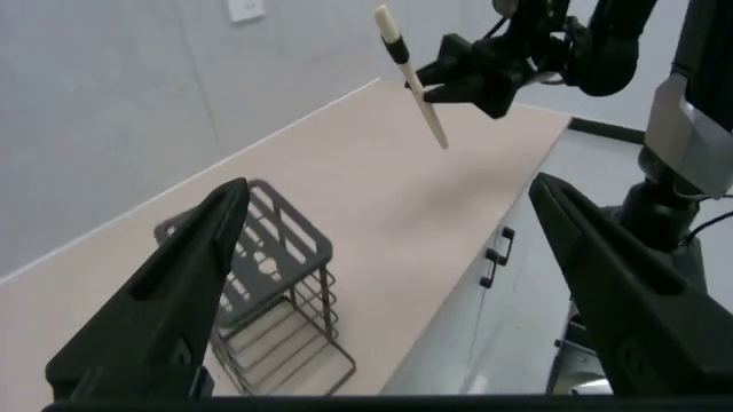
Depth reading at the surface at (687, 200)?
Answer: 0.477 m
Depth reading at the surface at (418, 36)?
Answer: 1.192 m
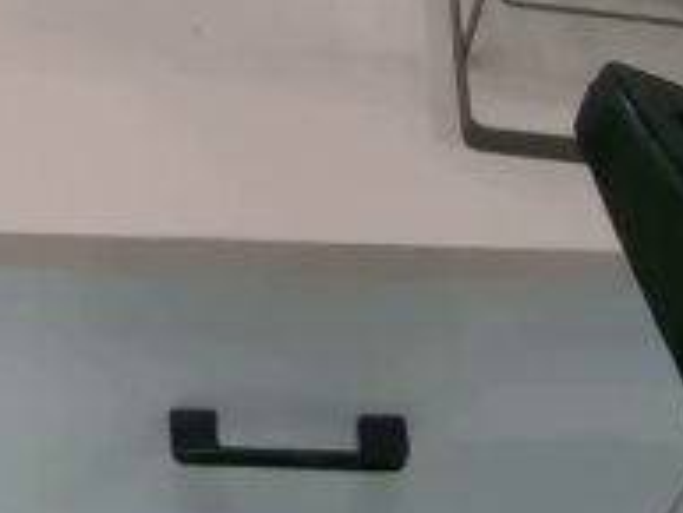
Depth reading at the surface at (348, 19)?
Answer: 0.500 m
Depth reading at the surface at (667, 242)?
Answer: 0.123 m
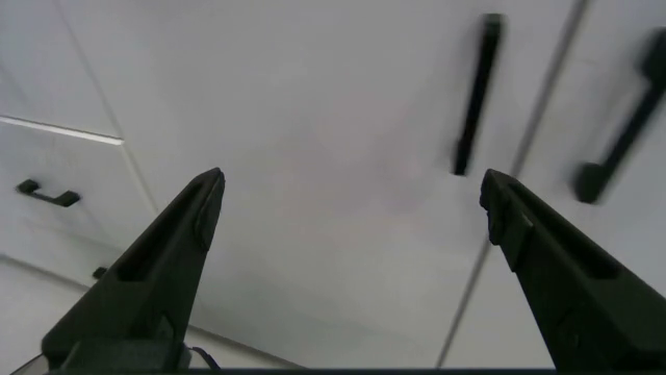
Depth reading at the vertical black handle at (474, 96)?
Answer: 0.213 m
Depth reading at the surface at (197, 196)?
Answer: 0.104 m
